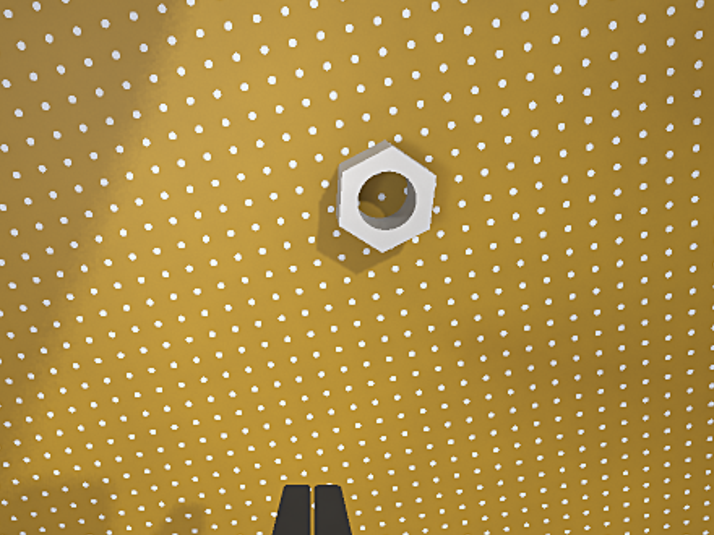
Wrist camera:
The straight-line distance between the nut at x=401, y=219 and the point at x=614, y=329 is 108mm.
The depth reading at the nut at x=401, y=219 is 211mm.
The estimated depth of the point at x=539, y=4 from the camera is 204mm.
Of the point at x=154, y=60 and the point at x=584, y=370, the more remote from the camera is the point at x=584, y=370.
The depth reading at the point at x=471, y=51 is 206mm.
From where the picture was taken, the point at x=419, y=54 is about 205mm away.
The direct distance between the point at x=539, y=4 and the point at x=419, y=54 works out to 42mm.
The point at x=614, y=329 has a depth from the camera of 248mm.
